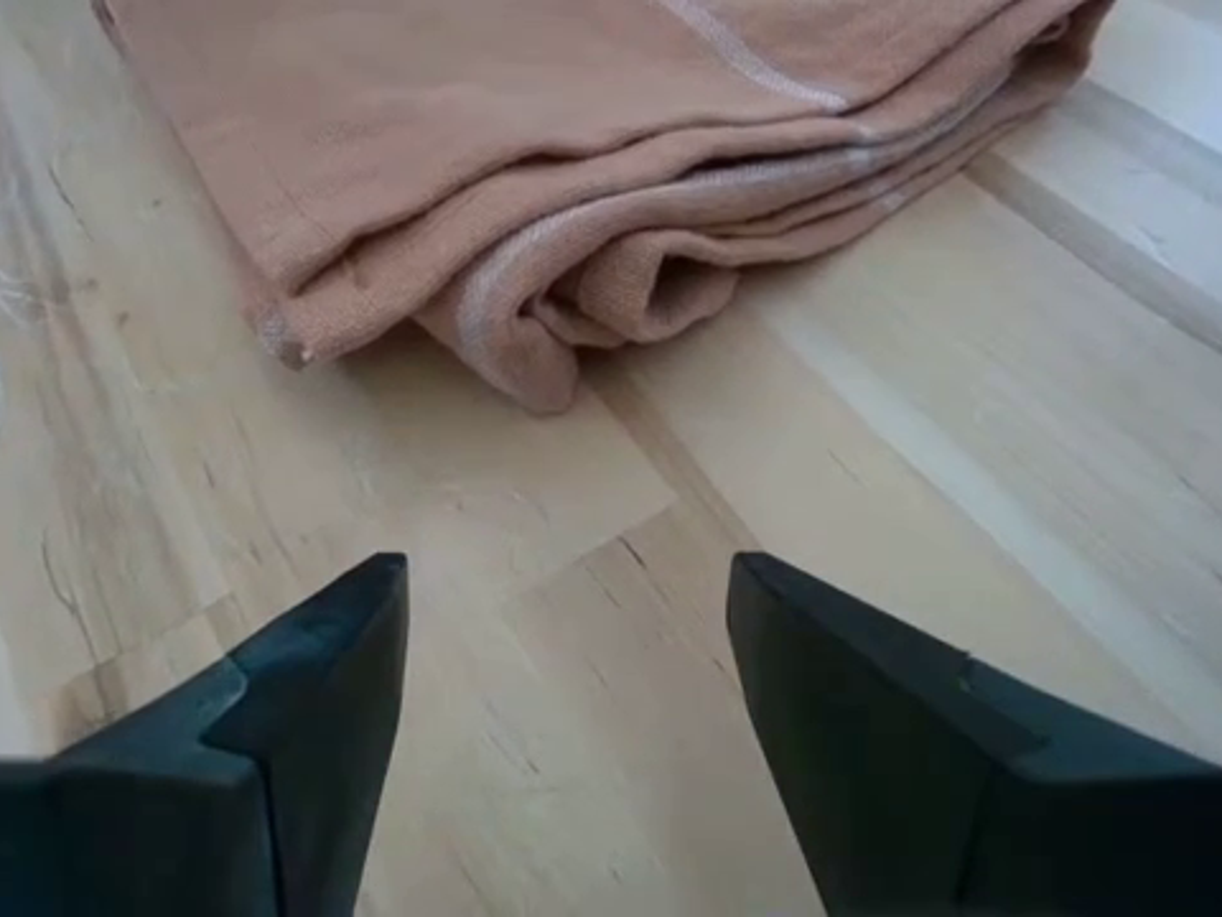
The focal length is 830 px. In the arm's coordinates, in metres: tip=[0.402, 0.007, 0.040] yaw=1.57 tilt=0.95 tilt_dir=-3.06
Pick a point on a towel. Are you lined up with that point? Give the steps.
Towel: at (510, 169)
Spot straight below the gripper: (593, 714)
Offset right in the image ≈ -0.011 m
Offset up in the image ≈ 0.112 m
Image right, in the arm's axes = (cos(yaw), sin(yaw)) = (cos(1.57), sin(1.57)) = (0.001, 1.000)
Image up, in the arm's axes = (-sin(yaw), cos(yaw)) = (-1.000, 0.001)
Move = offset right × image right + offset up × image up = -0.011 × (0.001, 1.000) + 0.112 × (-1.000, 0.001) = (-0.112, -0.011) m
New position = tip + move = (0.402, 0.007) + (-0.112, -0.011) = (0.290, -0.004) m
Length of the move = √((-0.112)² + (-0.011)²) = 0.113 m
Lined up (within 0.02 m)? 0.113 ≥ 0.02, so no
